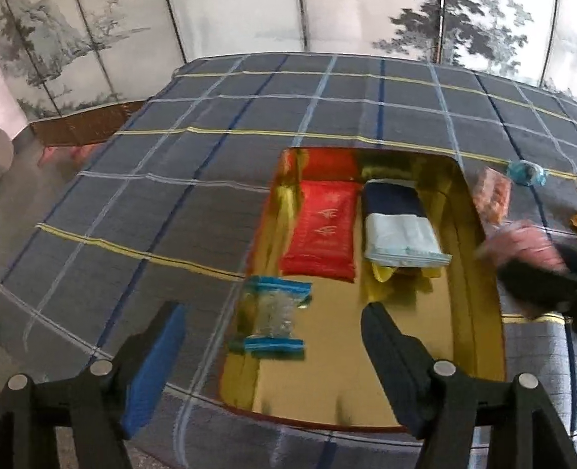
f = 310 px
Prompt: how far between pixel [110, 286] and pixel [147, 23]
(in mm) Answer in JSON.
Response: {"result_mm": 1206}

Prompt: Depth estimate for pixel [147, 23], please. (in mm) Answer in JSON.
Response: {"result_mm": 952}

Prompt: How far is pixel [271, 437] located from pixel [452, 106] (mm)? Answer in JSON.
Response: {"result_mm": 503}

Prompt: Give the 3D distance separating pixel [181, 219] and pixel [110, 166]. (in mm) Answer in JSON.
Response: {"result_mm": 193}

